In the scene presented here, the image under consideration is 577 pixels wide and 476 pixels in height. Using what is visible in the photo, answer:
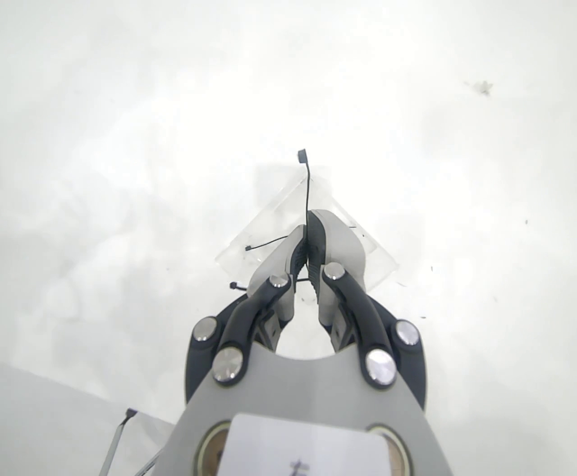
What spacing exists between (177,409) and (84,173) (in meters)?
0.264

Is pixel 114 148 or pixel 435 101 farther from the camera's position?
pixel 114 148

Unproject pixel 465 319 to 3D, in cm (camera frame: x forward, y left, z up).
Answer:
(18.0, -14.3, -8.7)

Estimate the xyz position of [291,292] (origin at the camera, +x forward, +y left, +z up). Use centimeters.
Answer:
(8.4, 0.6, -2.9)

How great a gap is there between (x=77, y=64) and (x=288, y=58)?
7.47 inches

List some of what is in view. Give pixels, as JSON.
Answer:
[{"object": "zip tie", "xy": [308, 189]}, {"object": "clear tray", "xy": [378, 264]}]

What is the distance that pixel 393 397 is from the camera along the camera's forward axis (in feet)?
0.181

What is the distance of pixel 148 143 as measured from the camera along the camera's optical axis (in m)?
0.181

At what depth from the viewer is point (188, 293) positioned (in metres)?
0.200

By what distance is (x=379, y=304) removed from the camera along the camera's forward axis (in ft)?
0.262

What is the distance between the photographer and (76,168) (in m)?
0.190

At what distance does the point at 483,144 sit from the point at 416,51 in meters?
0.087

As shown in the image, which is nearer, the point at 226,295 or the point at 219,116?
the point at 219,116

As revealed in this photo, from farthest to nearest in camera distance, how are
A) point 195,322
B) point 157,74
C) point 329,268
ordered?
point 195,322 → point 157,74 → point 329,268

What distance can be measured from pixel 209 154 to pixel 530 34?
260 mm

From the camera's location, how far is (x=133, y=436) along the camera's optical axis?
1088mm

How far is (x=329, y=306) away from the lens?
3.34 inches

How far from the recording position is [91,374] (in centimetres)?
22.3
